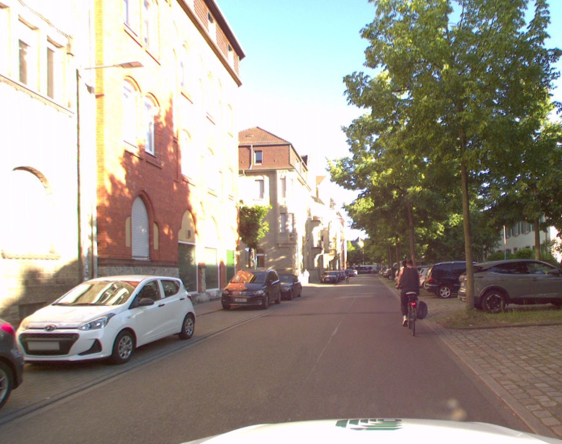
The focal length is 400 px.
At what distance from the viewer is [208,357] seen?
24.4ft

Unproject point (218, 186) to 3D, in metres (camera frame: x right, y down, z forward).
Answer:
(-3.11, -1.80, 23.17)

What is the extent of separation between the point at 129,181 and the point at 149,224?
1.85 metres

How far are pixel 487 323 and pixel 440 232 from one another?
3173 cm

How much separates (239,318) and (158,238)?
4.72 m

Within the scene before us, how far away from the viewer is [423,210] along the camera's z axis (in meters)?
21.5

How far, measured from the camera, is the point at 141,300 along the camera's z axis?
820cm

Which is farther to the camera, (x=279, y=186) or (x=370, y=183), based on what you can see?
(x=279, y=186)

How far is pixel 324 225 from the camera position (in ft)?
207

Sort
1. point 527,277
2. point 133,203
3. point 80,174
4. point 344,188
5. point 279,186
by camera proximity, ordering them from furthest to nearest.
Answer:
point 279,186
point 344,188
point 133,203
point 80,174
point 527,277

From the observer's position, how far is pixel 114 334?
7.32 metres

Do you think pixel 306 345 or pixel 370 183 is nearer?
pixel 306 345

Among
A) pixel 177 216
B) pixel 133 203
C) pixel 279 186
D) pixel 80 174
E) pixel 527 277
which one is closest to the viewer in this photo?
pixel 527 277

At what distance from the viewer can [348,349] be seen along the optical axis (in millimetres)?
7205

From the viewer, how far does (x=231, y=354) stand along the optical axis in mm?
7503

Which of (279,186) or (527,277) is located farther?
(279,186)

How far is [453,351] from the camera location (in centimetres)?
655

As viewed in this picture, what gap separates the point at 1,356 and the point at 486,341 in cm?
730

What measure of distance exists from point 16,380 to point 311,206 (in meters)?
49.4

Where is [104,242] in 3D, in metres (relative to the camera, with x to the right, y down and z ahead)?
(-5.02, 0.66, 13.20)

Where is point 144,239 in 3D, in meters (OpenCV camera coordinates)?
(-4.64, 0.68, 15.60)

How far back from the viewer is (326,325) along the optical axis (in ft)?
34.1

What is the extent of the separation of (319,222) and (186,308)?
44.4 metres
